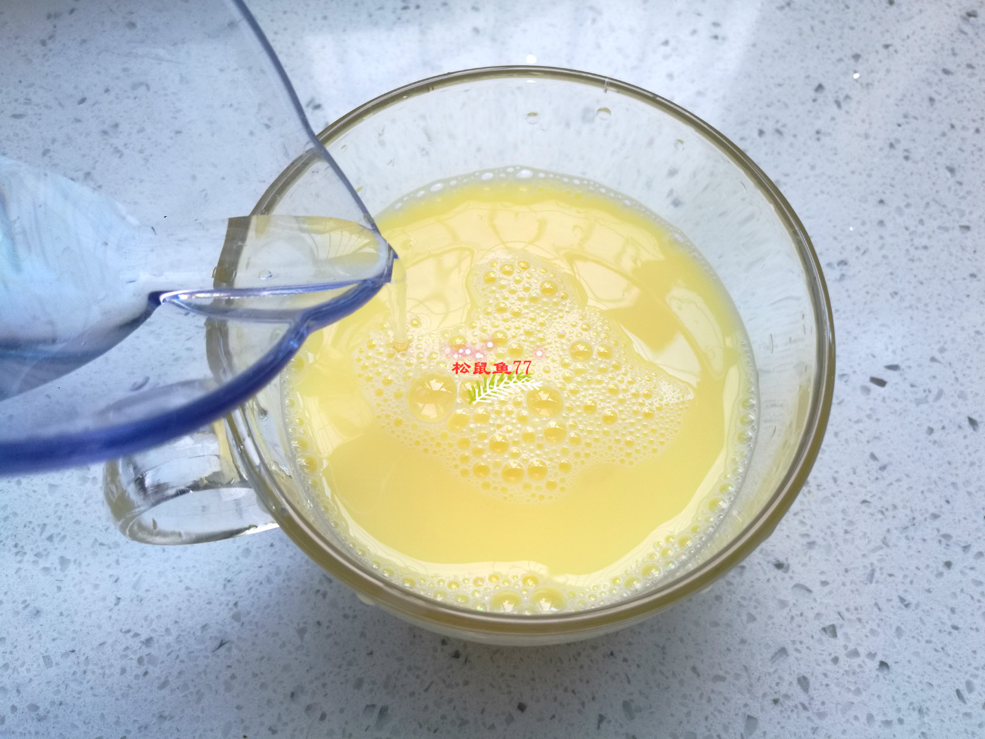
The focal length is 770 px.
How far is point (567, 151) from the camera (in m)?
0.16
